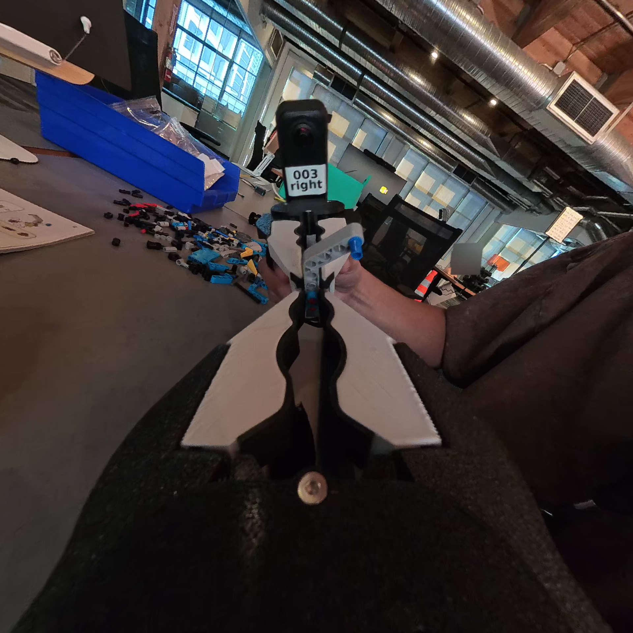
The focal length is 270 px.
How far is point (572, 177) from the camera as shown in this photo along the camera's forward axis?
4325 millimetres

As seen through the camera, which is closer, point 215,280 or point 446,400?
point 446,400

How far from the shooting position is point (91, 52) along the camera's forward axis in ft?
1.191

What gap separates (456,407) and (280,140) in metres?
0.254

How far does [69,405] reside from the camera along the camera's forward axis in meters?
0.157

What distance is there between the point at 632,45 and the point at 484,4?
148.7 cm

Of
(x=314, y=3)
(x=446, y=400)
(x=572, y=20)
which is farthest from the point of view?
(x=314, y=3)

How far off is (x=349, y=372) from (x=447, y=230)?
4.915 feet

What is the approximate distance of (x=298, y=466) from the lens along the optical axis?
0.651ft

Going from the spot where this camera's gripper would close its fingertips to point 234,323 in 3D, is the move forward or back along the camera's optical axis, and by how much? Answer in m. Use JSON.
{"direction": "forward", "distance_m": 0.151}

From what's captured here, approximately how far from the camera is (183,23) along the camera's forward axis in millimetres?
4642

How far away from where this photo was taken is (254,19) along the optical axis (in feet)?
15.062

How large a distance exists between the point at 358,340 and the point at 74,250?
32.1 cm

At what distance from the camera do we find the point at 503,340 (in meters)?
0.359

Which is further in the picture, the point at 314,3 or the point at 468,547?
the point at 314,3

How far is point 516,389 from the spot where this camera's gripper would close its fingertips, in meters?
0.291

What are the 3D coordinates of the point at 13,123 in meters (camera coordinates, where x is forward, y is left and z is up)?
(0.443, 0.506, 0.322)

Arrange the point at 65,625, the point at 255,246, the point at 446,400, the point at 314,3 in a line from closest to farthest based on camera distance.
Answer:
the point at 65,625
the point at 446,400
the point at 255,246
the point at 314,3

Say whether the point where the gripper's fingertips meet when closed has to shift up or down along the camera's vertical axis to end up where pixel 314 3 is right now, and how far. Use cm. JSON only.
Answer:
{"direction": "up", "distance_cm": 465.4}

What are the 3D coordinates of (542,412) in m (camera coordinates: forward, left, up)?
(0.272, -0.232, -0.099)

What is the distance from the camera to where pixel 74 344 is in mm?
189

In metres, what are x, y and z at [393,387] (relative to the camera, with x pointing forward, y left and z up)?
(0.078, -0.023, -0.021)

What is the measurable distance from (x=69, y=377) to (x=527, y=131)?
19.696ft

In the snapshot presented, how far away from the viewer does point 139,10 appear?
13.540 ft

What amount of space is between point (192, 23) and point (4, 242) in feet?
23.056

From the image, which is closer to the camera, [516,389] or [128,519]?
[128,519]

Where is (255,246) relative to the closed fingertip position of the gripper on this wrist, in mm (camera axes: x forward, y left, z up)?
(366, 120, 123)
